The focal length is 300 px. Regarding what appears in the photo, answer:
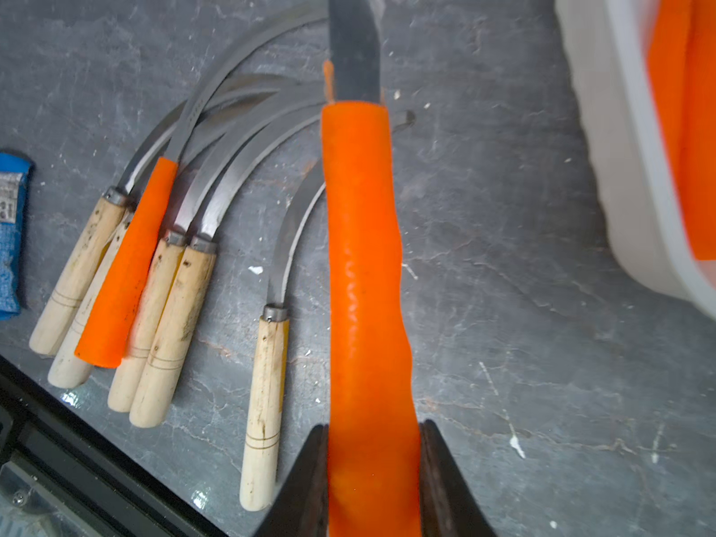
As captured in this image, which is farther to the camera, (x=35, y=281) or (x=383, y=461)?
(x=35, y=281)

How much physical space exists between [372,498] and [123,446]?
11.49 inches

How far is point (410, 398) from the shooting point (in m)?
0.081

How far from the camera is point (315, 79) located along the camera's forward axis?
0.221 m

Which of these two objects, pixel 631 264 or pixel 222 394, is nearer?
pixel 631 264

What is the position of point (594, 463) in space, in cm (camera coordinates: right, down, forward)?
(15.9, 12.2, 19.4)

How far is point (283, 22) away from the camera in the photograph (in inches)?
8.81

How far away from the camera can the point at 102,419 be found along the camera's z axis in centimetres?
27.0

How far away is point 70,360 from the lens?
0.238 meters

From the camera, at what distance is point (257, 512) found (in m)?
0.244

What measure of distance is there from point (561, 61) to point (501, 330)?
16.9 cm

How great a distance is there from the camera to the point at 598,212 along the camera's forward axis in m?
0.187

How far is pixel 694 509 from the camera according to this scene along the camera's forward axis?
18.3 centimetres

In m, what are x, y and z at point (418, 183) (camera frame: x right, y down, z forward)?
(0.043, -0.055, 0.209)

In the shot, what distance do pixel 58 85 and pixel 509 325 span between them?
402mm

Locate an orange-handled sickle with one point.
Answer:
(364, 278)

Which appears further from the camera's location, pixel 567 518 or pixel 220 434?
pixel 220 434
